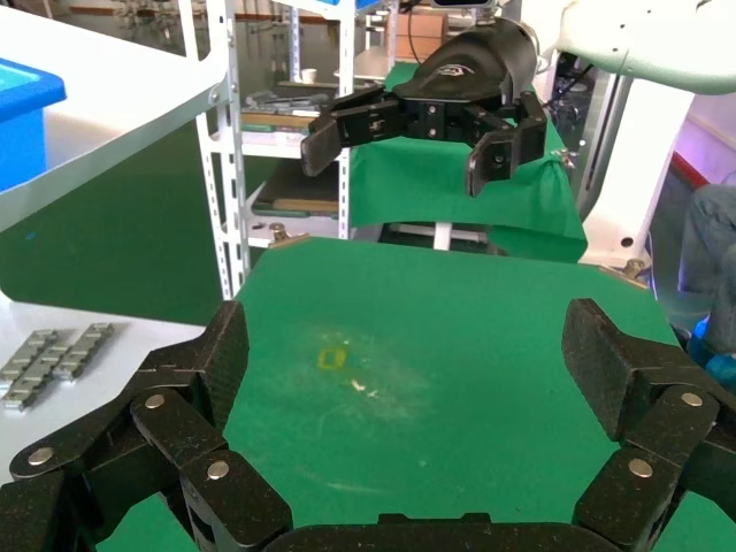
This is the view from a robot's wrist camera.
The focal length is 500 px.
depth of point <633, 381>
Report lengths in feet.
=> around 0.4 feet
Let me check the distance from point <336, 522> to point <485, 320>. Report lengths in feet.
=> around 1.1 feet
So how far away from us is point <31, 285> in this picture, in feet?
=> around 6.4 feet
If I drew a straight line from point <633, 92> to point <174, 152>, how long would it be, in feet?
=> around 8.6 feet
Which is closer to the camera if you compare point <174, 152> and point <336, 522>?
=> point <336, 522>
Which is closer: point <485, 320>, point <697, 163>?
=> point <485, 320>
